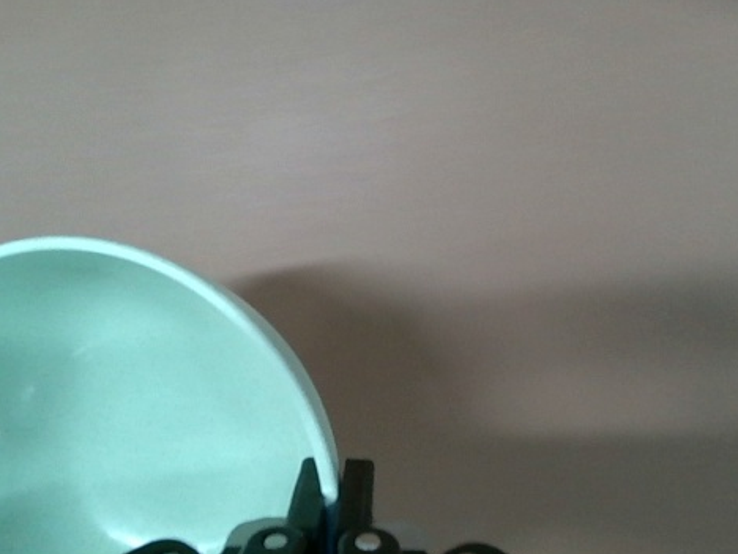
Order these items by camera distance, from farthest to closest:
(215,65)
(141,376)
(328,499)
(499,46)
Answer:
(215,65) > (499,46) > (141,376) > (328,499)

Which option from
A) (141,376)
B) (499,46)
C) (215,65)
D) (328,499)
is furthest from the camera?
(215,65)

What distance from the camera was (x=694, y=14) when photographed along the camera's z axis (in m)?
0.20

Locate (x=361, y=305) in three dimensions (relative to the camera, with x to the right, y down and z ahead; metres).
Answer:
(-0.003, 0.011, 0.229)

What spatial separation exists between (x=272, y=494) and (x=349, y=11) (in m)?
0.17

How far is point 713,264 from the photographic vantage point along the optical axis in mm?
204

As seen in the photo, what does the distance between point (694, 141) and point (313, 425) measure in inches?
6.23

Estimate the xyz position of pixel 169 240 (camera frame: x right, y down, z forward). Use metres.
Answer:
(-0.078, -0.014, 0.242)

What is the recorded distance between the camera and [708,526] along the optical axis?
21.1cm

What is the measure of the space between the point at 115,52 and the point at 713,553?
0.950 ft

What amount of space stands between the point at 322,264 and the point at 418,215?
41 millimetres

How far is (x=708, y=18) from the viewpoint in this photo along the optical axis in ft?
0.65

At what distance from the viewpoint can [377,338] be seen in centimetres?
22.9

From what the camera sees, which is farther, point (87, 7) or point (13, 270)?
point (87, 7)

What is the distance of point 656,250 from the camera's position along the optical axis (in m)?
0.21

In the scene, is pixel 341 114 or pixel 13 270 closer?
pixel 13 270

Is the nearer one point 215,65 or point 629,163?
point 629,163

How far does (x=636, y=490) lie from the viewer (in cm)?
21.5

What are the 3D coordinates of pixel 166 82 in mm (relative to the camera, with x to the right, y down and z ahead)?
(-78, -75, 236)

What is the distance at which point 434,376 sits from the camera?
0.23 meters

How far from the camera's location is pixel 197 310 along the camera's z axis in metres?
0.17

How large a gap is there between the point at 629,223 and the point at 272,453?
0.14 metres

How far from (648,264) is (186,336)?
0.506 ft
